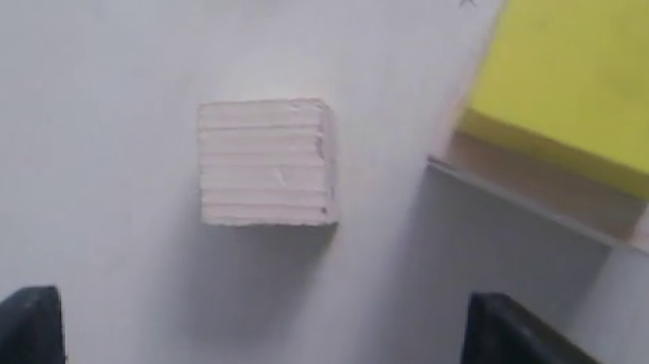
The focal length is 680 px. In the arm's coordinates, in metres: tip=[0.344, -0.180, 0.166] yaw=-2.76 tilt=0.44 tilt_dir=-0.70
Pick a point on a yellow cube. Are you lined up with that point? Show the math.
Yellow cube: pixel (591, 85)
Spot straight below the gripper: (358, 243)
Gap right in the picture ≈ 0.063 m
Gap up in the picture ≈ 0.049 m
Picture right, in the arm's axes = (cos(yaw), sin(yaw)) = (cos(-2.76), sin(-2.76)) = (-0.928, -0.372)
Picture up, in the arm's axes = (-sin(yaw), cos(yaw)) = (0.372, -0.928)
Move = gap right × picture right + gap up × picture up = 0.063 × (-0.928, -0.372) + 0.049 × (0.372, -0.928) = (-0.040, -0.069) m
New position = tip + move = (0.344, -0.180) + (-0.040, -0.069) = (0.304, -0.249) m
Distance to move = √((-0.040)² + (-0.069)²) = 0.080 m
Lined up (within 0.02 m)? 0.080 ≥ 0.02, so no
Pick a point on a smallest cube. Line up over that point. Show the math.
Smallest cube: pixel (267, 153)
Spot straight below the gripper: (358, 243)
Gap right in the picture ≈ -0.031 m
Gap up in the picture ≈ 0.038 m
Picture right, in the arm's axes = (cos(yaw), sin(yaw)) = (cos(-2.76), sin(-2.76)) = (-0.928, -0.372)
Picture up, in the arm's axes = (-sin(yaw), cos(yaw)) = (0.372, -0.928)
Move = gap right × picture right + gap up × picture up = -0.031 × (-0.928, -0.372) + 0.038 × (0.372, -0.928) = (0.043, -0.024) m
New position = tip + move = (0.344, -0.180) + (0.043, -0.024) = (0.387, -0.204) m
Distance to move = √(0.043² + (-0.024)²) = 0.049 m
Lined up before moving (within 0.02 m)? 0.049 ≥ 0.02, so no
